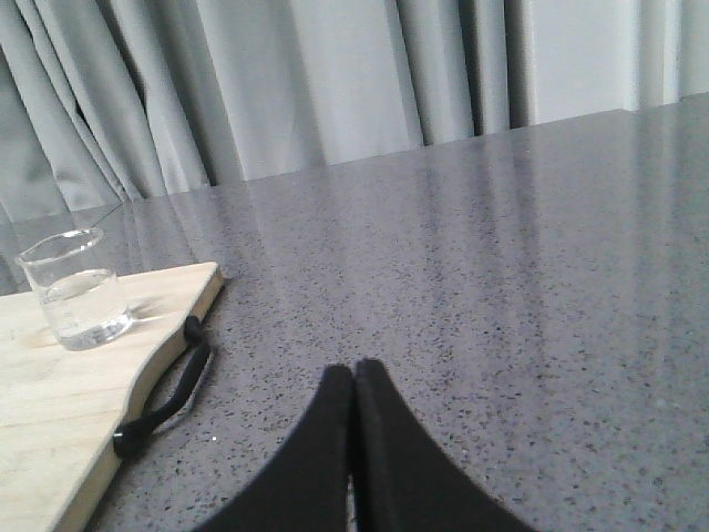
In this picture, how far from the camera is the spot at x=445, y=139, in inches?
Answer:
~28.4 in.
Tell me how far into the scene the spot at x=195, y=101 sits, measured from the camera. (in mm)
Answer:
~710 mm.
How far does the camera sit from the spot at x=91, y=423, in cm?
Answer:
~25.1 cm.
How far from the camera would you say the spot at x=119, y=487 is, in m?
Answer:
~0.236 m.
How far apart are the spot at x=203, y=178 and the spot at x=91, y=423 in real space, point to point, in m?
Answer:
~0.524 m.
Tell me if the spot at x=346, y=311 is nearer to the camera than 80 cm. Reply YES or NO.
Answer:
YES.
